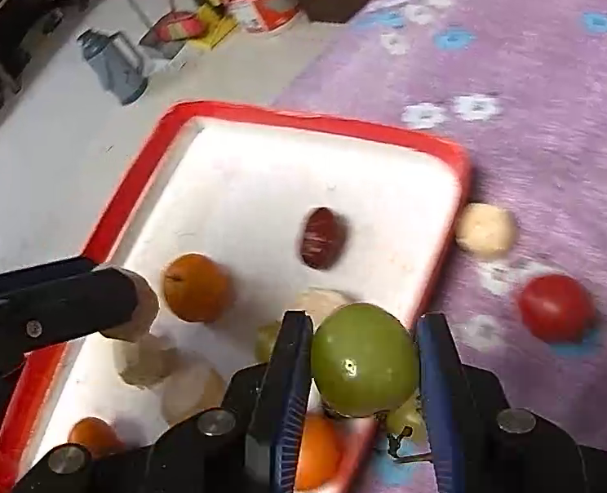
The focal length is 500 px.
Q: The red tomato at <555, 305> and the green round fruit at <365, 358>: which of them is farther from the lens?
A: the red tomato
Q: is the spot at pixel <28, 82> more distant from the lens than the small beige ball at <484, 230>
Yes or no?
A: yes
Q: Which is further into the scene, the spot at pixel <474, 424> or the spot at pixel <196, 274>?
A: the spot at pixel <196, 274>
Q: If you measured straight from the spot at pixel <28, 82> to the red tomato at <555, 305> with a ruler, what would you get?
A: 3.671 meters
